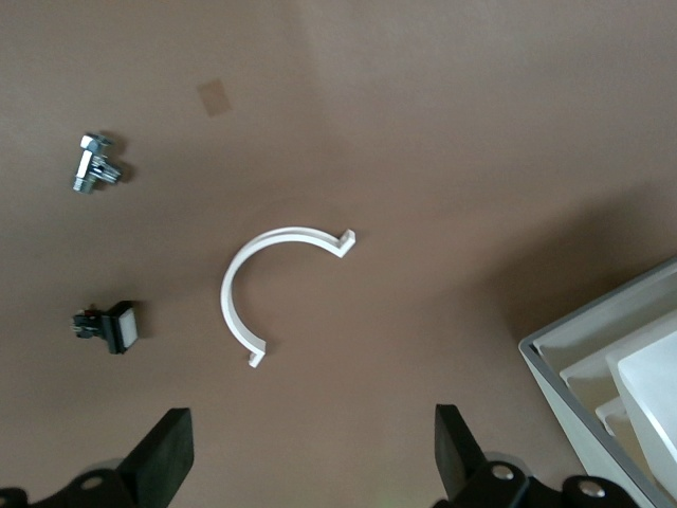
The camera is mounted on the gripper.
The surface at 618,468 sits 363mm from the camera.
Between the surface at 30,155 and the surface at 54,407, the one that comes first in depth is the surface at 30,155.
Relative to the camera, the white clip at 232,292 sits at a depth of 463mm.
Relative to the camera, the surface at 661,140 sits at a depth of 449mm.
Between the surface at 447,70 and the surface at 436,249, the nearer to the camera turns out to be the surface at 447,70.
Between the white clip at 232,292 and the surface at 618,468, the distance is 412mm.
The estimated depth of the surface at 517,166 from the camera is 443mm.
distance from the surface at 447,70 to the surface at 661,140 is roughly 261mm
